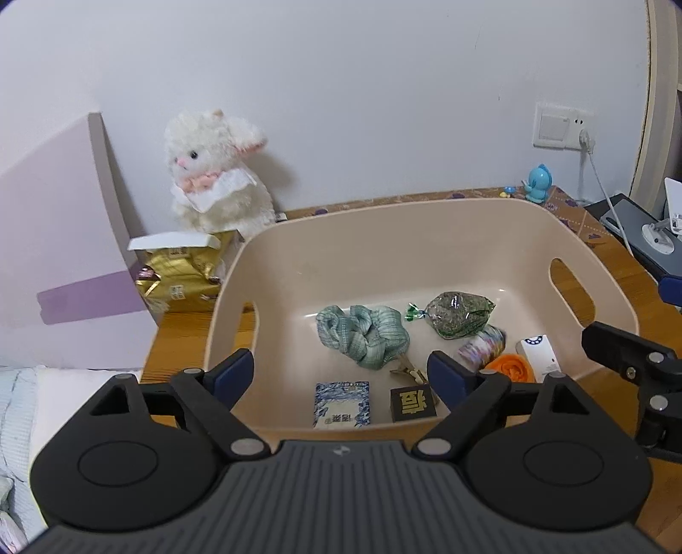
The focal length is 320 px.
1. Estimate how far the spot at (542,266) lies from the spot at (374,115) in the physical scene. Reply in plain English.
The real-world distance between the spot at (374,115) and the spot at (542,266) is approximately 14.1 inches.
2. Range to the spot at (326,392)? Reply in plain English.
Relative to the camera, the spot at (326,392) sits at a depth of 10.4 inches.
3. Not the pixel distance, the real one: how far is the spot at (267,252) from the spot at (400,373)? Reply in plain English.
The distance from the spot at (267,252) to the spot at (400,373) is 6.8 inches.
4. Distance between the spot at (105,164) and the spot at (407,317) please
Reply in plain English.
From the spot at (105,164) to the spot at (407,317) it is 22.3 inches.
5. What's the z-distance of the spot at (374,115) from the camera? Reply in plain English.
The distance between the lens and the spot at (374,115) is 18.9 inches.
